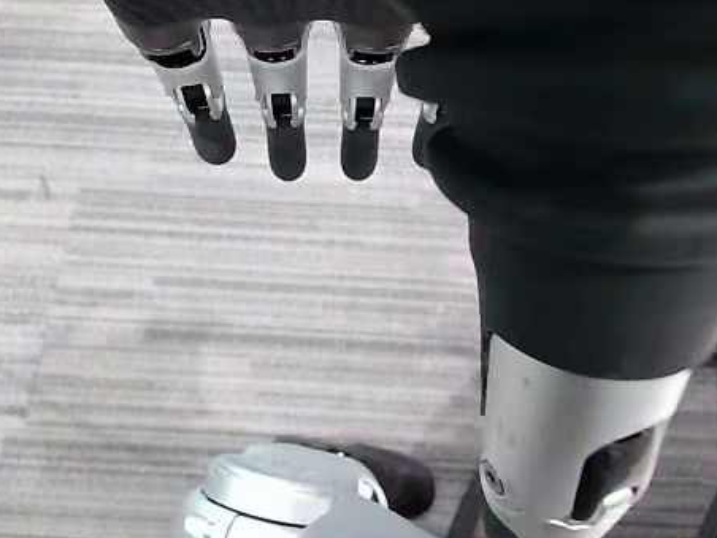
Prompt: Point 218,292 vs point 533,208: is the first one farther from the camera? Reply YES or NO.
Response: YES

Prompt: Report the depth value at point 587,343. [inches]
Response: 2.9

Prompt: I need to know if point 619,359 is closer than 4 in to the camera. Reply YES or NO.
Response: YES

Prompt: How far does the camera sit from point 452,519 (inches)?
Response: 20.7

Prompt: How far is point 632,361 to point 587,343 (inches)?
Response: 0.3

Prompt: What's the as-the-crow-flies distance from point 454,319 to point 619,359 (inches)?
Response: 21.4

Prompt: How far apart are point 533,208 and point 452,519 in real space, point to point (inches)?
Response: 21.6

